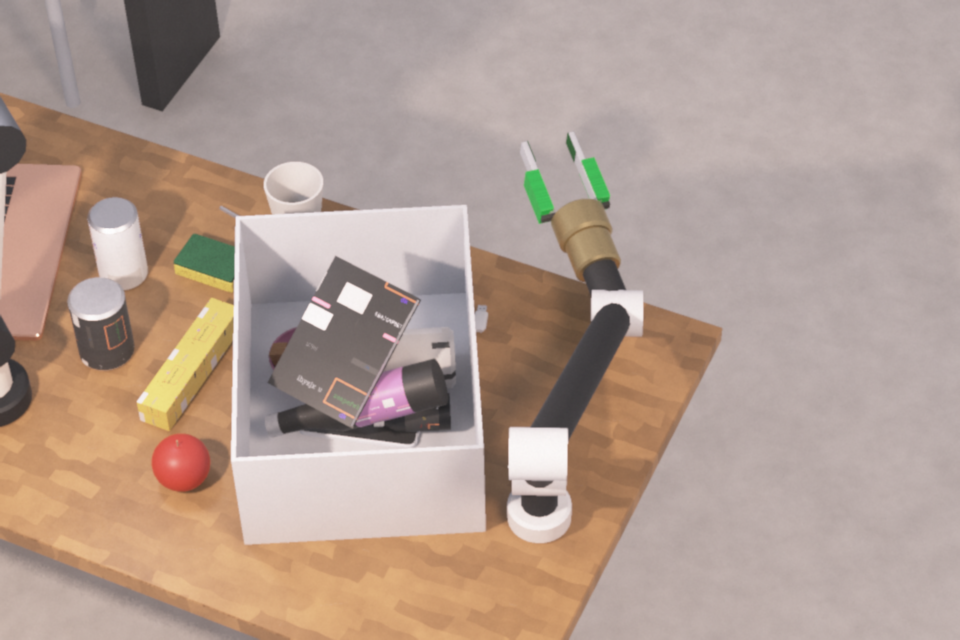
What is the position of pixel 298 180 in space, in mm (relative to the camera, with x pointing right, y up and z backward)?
(-250, 192, -3240)

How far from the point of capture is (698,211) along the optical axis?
4288 mm

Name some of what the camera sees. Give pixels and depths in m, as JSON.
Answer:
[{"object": "sponge", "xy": [207, 262], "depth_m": 3.202}, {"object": "box", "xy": [188, 366], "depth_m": 3.065}]

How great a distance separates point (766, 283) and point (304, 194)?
3.901 feet

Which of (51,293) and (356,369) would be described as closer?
(356,369)

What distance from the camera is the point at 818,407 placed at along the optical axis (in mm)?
3986

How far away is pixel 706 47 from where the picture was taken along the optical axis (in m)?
4.57

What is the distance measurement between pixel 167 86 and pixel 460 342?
152.0cm

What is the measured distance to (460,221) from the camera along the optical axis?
308.2 cm

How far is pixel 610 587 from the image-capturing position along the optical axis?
12.315 feet

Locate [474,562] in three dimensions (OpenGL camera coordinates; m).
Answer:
(-0.007, -0.299, -2.903)

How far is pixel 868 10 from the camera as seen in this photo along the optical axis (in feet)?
15.21

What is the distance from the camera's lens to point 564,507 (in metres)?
2.91

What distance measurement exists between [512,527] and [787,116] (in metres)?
1.74

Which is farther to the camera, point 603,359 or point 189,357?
point 189,357

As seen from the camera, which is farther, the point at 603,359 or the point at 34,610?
the point at 34,610

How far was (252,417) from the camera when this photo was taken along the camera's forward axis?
3.06m

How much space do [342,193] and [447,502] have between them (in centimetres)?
153.4
